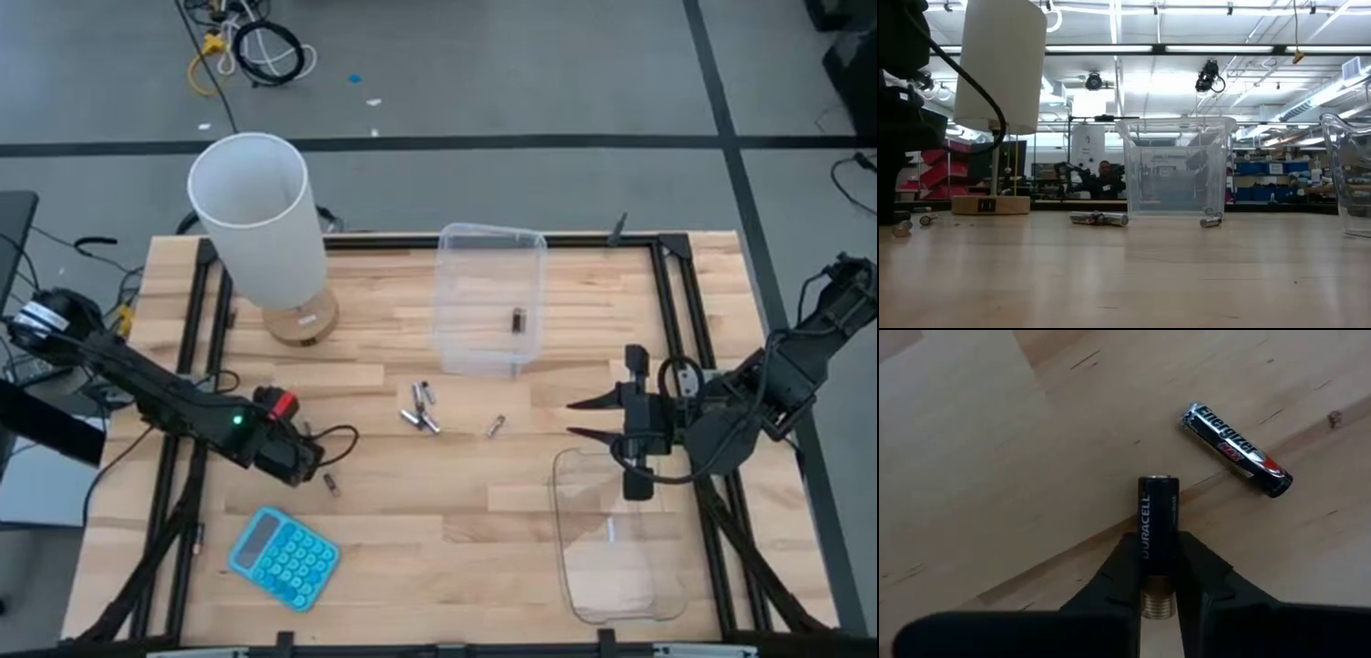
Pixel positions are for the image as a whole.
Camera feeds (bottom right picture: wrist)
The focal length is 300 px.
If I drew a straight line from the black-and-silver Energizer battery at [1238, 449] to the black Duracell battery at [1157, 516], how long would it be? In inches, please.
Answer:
~1.4in
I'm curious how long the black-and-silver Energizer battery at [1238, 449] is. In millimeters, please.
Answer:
It comes to about 42mm.
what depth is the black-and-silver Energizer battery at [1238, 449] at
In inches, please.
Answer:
Looks like 3.8in.
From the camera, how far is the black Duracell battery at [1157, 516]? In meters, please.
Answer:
The black Duracell battery at [1157, 516] sits about 0.096m away.
